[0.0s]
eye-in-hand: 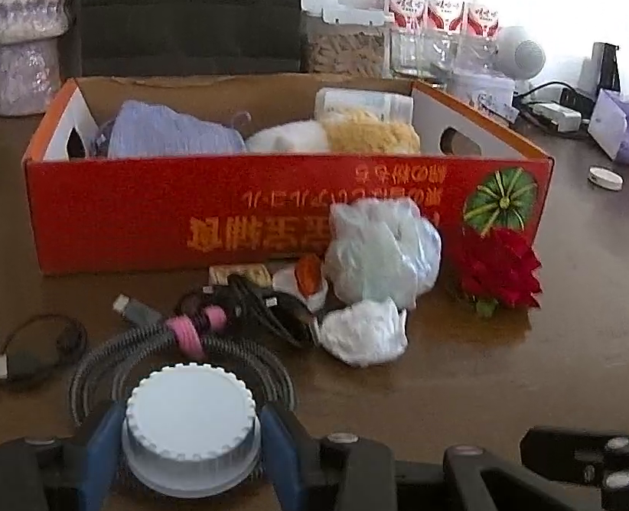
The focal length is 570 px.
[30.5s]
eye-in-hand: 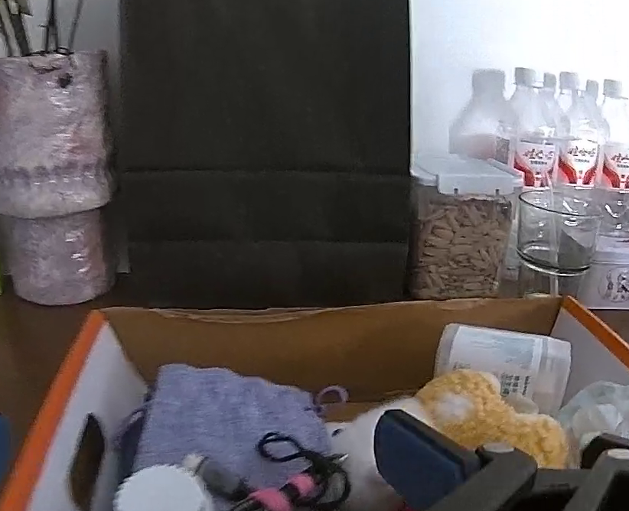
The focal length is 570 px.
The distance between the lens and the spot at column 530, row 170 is 565 millimeters.
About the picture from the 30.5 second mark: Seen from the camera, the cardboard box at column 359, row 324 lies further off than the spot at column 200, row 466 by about 135 millimeters.
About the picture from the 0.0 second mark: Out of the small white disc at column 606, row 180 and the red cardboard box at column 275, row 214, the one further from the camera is the small white disc.
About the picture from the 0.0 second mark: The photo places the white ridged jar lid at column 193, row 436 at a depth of 140 millimeters.
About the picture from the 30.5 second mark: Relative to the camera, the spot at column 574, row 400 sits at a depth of 292 millimeters.
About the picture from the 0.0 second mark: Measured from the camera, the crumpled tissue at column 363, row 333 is 263 millimeters away.
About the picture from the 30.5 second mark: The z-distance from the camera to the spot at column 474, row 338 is 339 millimeters.
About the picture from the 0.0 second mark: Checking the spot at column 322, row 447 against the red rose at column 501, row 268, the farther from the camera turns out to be the red rose at column 501, row 268.
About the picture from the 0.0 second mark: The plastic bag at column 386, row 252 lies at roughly 278 millimeters from the camera.
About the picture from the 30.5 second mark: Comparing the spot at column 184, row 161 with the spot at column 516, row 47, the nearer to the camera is the spot at column 184, row 161.
